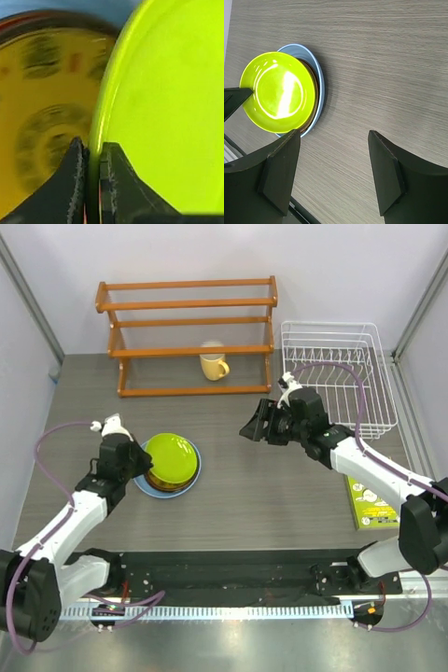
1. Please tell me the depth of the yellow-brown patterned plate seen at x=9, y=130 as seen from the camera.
approx. 23.0 cm
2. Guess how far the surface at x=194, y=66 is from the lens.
approx. 19.3 cm
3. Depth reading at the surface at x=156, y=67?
approx. 17.7 cm
